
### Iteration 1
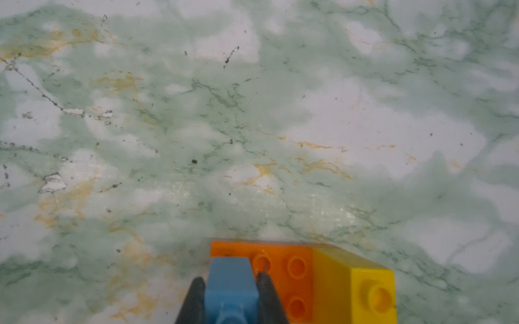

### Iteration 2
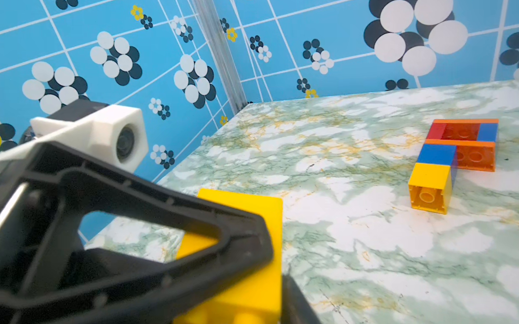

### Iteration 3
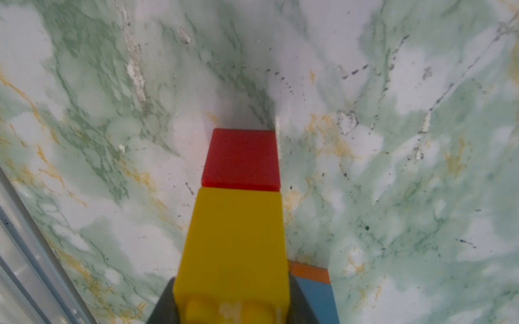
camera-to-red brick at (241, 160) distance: 4.7 in
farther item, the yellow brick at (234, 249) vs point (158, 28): point (158, 28)
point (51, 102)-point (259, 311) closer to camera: point (259, 311)
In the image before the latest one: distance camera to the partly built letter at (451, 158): 13.5 in
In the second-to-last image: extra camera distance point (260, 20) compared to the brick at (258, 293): 24.2 in
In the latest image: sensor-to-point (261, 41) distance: 4.6 in
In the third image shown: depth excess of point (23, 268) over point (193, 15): 3.8 in
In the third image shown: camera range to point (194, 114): 5.3 in
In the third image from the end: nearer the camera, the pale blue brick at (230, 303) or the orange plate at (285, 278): the pale blue brick
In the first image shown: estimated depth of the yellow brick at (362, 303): 4.2 in
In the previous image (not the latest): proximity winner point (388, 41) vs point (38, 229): point (38, 229)
